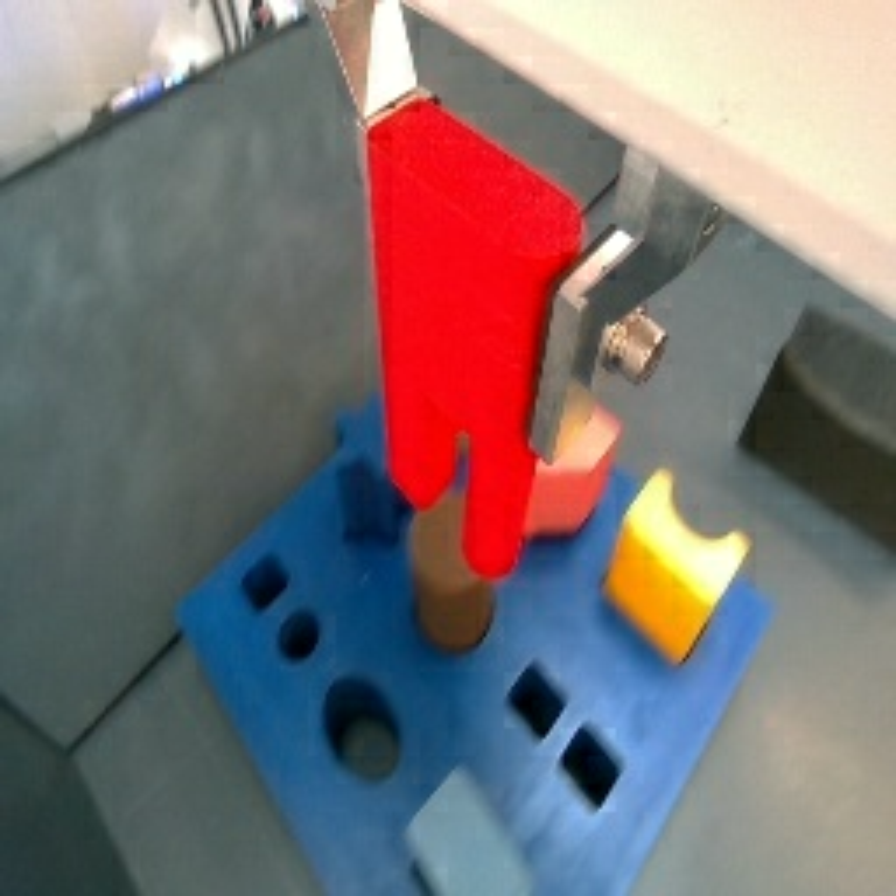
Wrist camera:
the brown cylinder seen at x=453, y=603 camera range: 251 mm
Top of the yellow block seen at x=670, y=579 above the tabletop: 101 mm
